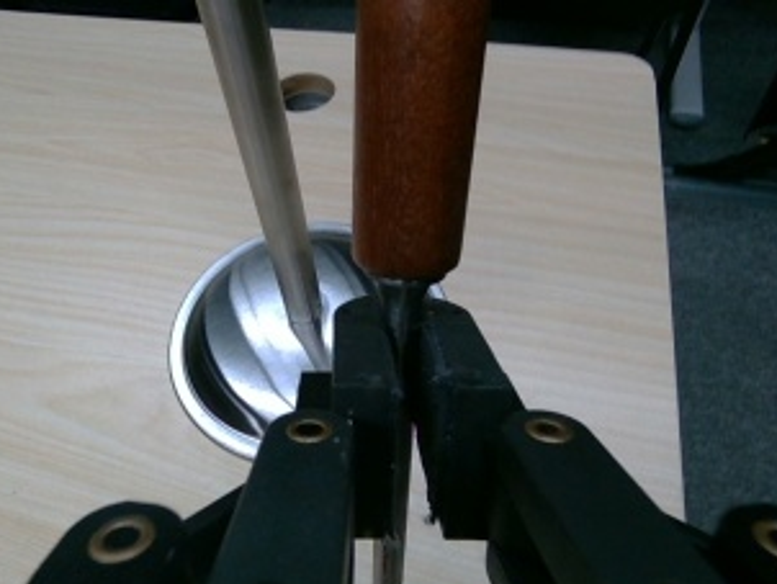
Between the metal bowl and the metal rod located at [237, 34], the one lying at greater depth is the metal bowl.
